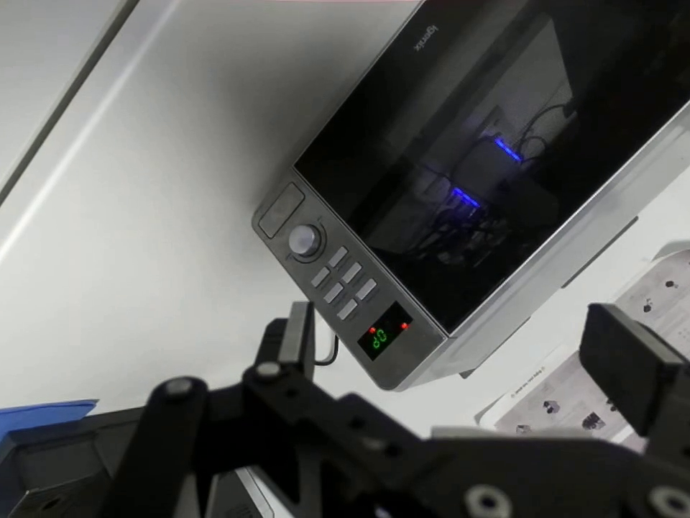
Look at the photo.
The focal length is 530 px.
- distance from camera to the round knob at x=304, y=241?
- About 0.485 meters from the camera.
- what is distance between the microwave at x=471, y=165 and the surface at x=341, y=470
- Best guess: 0.385 meters.
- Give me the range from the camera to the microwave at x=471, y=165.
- The microwave at x=471, y=165 sits about 0.441 meters away.
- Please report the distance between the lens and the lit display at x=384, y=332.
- About 0.444 meters.
